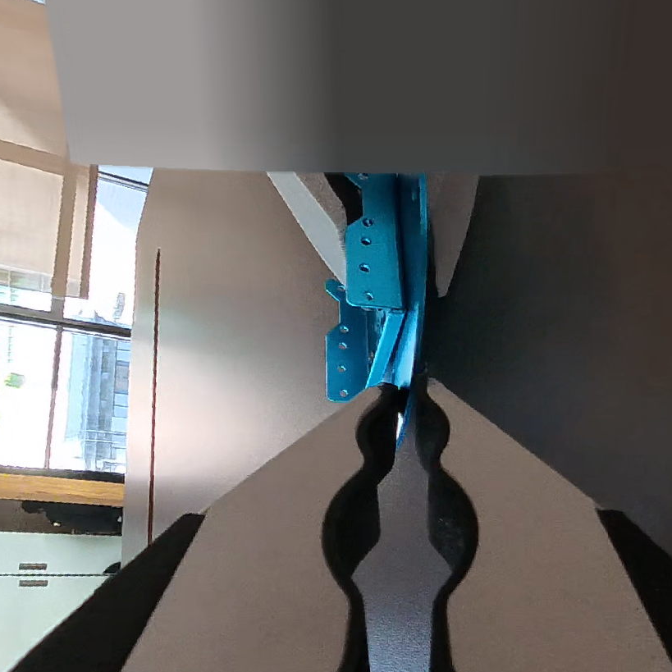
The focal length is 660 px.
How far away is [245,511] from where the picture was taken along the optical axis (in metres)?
0.096

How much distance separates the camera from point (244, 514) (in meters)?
0.095

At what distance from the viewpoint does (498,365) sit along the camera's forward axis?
0.150 meters

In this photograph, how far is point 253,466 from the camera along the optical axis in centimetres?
31.0

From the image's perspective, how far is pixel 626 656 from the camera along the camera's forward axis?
65mm

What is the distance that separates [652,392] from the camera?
108 millimetres

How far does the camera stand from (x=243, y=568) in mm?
84

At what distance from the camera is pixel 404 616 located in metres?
0.168
